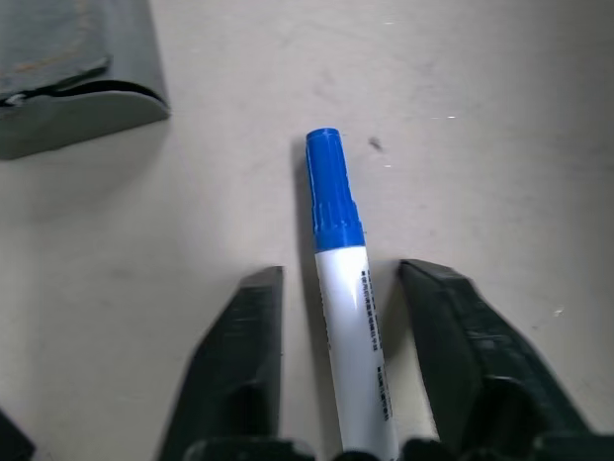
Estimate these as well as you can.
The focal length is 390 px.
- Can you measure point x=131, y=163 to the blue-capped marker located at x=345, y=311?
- Best guess: 0.077 metres.
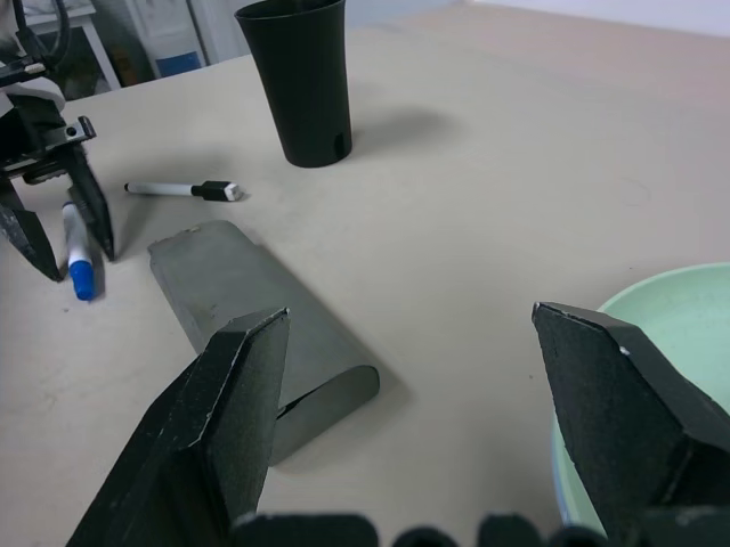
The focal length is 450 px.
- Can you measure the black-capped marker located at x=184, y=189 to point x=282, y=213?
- Best guess: 0.087 metres.
